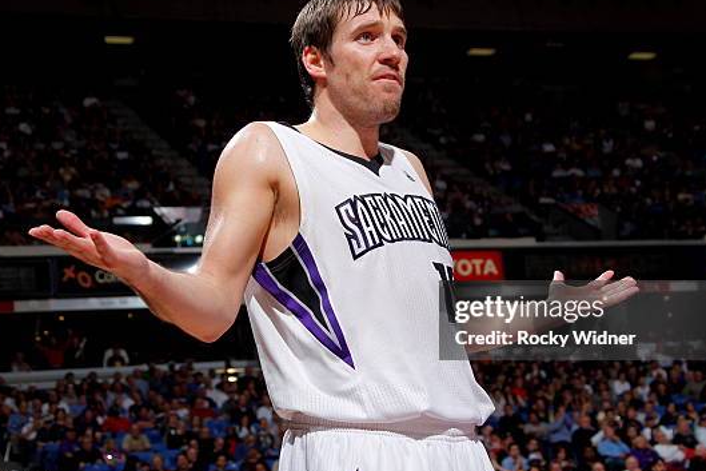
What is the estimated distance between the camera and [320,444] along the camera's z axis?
104 inches

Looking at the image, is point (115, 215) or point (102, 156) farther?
point (102, 156)

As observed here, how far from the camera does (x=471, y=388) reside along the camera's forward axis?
280 centimetres

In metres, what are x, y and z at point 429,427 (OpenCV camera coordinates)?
(0.18, 0.45, 2.68)

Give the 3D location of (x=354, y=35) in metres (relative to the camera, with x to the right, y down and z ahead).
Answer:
(0.00, -0.49, 2.80)

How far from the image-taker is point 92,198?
65.4ft

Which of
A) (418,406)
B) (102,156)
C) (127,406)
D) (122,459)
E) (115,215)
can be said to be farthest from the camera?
(102,156)

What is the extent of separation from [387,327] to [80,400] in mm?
13627

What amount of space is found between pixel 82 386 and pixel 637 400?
775 centimetres

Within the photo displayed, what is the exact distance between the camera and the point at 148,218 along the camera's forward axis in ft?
59.9

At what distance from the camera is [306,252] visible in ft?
8.79

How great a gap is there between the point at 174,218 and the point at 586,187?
31.8 ft

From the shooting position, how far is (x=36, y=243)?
17837 millimetres

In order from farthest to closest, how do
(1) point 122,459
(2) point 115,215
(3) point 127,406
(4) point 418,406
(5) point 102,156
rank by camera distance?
(5) point 102,156 → (2) point 115,215 → (3) point 127,406 → (1) point 122,459 → (4) point 418,406

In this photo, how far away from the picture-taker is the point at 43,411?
14.9 m

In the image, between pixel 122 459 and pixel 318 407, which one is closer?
pixel 318 407

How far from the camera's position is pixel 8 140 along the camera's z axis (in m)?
21.8

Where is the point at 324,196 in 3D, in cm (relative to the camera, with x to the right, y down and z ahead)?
(-7, -9, 272)

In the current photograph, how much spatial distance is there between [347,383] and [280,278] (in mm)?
296

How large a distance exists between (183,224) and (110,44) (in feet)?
26.9

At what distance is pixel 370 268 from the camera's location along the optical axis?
267 centimetres

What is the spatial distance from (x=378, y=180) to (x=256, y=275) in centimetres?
41

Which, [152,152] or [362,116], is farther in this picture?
[152,152]
